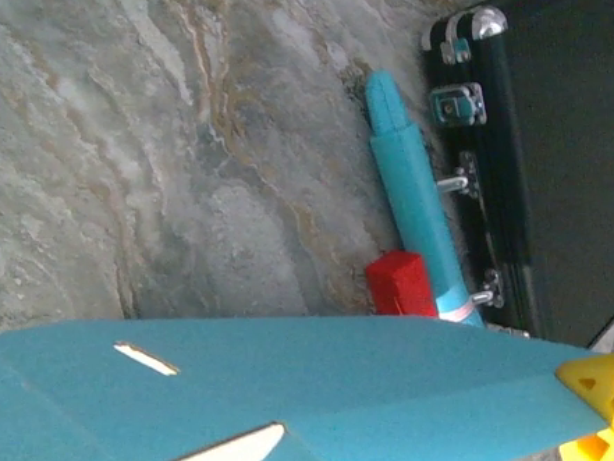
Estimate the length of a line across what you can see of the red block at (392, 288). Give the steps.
Actual span: about 3.9 cm
Opposite edges: (372, 294), (427, 280)
Apparent span = sqrt((427 - 372)^2 + (294 - 280)^2) = 57 px
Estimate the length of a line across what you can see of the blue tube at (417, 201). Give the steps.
Actual span: about 3.1 cm
Opposite edges: (393, 210), (438, 195)
Apparent span = sqrt((438 - 393)^2 + (210 - 195)^2) = 47 px
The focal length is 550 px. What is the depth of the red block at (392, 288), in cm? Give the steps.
Depth = focal length * actual span / apparent span = 550 * 3.9 / 57 = 37.6 cm
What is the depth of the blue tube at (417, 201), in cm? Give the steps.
Depth = focal length * actual span / apparent span = 550 * 3.1 / 47 = 36.3 cm
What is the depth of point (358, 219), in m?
0.367
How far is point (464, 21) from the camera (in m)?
0.335
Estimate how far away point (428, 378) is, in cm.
17.9
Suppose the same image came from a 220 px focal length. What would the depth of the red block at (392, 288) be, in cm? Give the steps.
Depth = focal length * actual span / apparent span = 220 * 3.9 / 57 = 15.1 cm
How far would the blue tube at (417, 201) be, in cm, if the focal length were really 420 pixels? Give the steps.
Depth = focal length * actual span / apparent span = 420 * 3.1 / 47 = 27.7 cm
